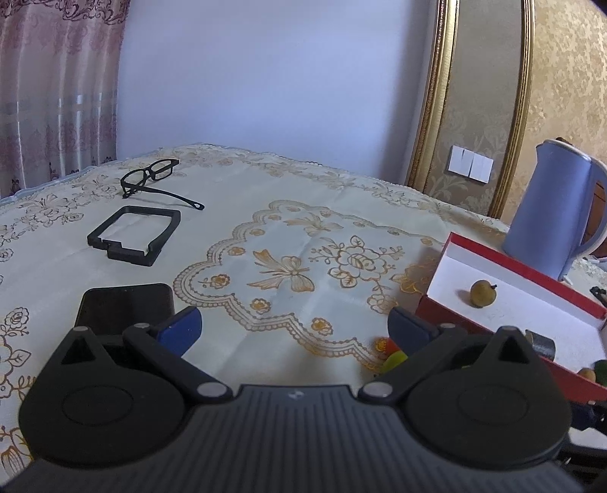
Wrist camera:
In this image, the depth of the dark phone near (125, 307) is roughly 0.177 m.
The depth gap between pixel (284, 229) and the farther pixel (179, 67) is 0.534 m.
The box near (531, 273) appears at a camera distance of 0.283 m.
